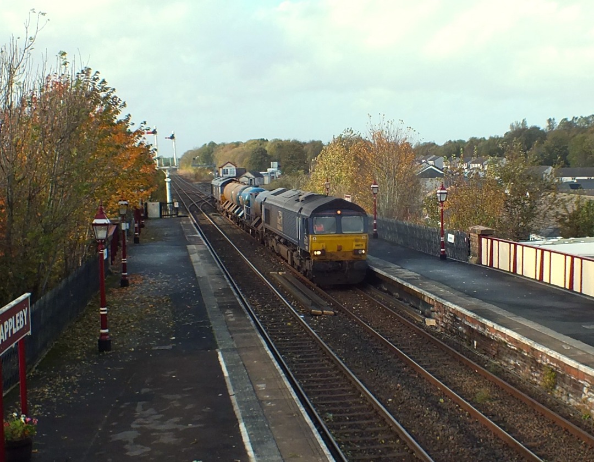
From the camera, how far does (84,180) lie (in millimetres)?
16422

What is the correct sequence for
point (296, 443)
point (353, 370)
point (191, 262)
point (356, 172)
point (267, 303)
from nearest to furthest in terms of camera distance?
point (296, 443) → point (353, 370) → point (267, 303) → point (191, 262) → point (356, 172)

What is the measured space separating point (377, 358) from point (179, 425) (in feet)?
18.4

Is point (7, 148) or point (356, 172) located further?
point (356, 172)

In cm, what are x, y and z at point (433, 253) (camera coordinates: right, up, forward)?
(585, -96, 2634)

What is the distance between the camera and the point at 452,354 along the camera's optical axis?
550 inches

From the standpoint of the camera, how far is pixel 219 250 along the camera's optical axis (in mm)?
32656

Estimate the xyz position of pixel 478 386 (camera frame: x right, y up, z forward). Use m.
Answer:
(3.57, -3.06, 12.06)

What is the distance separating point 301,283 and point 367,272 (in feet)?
8.32

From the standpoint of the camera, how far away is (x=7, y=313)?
7.46 m

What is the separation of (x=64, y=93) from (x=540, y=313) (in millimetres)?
13477

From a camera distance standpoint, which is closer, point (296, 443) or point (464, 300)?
point (296, 443)

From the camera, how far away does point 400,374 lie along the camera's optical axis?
12.8 metres

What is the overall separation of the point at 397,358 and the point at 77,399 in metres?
6.86

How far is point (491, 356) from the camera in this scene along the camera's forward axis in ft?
45.2

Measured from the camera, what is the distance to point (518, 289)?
18.1m

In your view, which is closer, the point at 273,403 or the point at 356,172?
the point at 273,403

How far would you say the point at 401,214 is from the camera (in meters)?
43.2

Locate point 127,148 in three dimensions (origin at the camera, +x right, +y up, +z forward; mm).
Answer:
(-7289, 3544, 26422)

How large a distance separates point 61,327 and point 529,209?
889 inches

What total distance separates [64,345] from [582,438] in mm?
11201

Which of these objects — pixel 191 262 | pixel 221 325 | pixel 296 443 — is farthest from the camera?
pixel 191 262

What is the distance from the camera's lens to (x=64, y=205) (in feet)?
50.1
